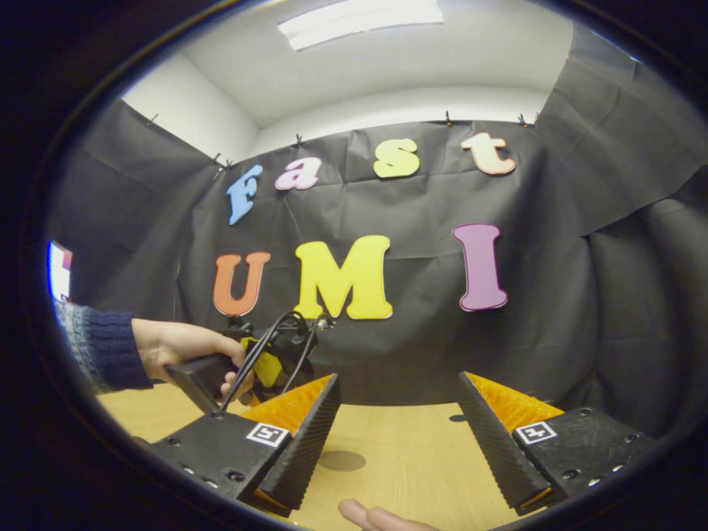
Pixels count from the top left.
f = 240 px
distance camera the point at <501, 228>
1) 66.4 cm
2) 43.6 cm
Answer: 1
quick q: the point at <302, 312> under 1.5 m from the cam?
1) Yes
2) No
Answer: 1
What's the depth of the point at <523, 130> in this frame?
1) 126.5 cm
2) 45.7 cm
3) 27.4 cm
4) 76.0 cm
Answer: 4
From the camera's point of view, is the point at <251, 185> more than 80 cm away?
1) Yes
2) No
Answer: 1
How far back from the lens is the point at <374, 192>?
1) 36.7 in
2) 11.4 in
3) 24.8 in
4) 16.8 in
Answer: 1
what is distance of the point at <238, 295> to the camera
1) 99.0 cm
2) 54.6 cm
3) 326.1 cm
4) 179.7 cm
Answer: 1
